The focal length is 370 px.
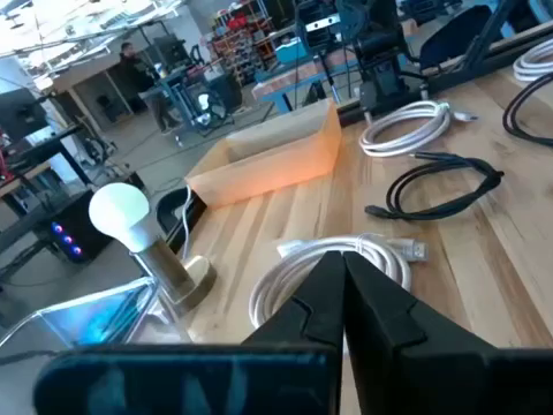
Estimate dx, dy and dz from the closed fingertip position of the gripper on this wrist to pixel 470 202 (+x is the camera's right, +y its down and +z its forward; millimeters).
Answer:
(164, -25, 230)

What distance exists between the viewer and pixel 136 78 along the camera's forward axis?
493.7 cm

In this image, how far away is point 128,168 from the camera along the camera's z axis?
4434 millimetres

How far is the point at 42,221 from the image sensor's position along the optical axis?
3300 mm

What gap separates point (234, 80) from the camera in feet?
15.601

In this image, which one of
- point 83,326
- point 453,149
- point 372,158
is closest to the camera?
point 83,326

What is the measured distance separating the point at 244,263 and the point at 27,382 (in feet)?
0.756

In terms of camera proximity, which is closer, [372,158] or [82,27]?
[372,158]

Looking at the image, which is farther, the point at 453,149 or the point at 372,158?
the point at 372,158

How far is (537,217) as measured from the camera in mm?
300

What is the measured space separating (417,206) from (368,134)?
23.4 cm

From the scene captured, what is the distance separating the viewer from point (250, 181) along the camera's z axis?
62.2 centimetres

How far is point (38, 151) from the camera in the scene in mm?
3581

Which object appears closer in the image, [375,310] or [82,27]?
[375,310]

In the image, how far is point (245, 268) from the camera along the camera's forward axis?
45.6 cm

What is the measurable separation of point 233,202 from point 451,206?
389 mm

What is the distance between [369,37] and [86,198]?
3471 mm

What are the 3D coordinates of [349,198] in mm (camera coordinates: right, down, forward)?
(95, -11, 474)

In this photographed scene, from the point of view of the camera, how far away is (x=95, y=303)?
0.325 m

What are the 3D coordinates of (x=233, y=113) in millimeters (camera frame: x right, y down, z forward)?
(-526, -1174, 4746)

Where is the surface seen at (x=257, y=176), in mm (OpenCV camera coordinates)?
(-29, -50, 614)

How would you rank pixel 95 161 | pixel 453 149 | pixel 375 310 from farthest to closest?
1. pixel 95 161
2. pixel 453 149
3. pixel 375 310

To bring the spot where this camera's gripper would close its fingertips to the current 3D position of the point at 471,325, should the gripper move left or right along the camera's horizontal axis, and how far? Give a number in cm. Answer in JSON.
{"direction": "right", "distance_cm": 11.7}

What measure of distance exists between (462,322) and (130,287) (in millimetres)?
256

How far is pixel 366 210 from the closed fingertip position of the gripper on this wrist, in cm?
32.5

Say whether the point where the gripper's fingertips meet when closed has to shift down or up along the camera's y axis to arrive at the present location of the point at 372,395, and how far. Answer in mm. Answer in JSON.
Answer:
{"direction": "down", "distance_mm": 18}

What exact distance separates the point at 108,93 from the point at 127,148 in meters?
0.767
